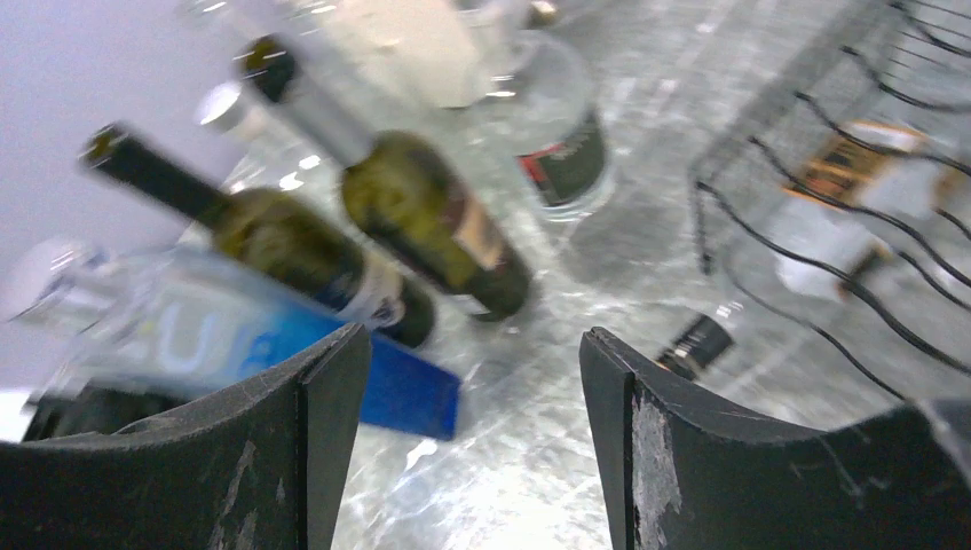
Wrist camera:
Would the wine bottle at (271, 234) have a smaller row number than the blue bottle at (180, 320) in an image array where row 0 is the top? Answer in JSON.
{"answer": "yes"}
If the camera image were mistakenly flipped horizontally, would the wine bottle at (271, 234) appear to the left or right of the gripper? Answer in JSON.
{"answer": "right"}
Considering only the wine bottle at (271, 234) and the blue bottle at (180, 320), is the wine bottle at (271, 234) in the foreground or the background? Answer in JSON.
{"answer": "the background"}
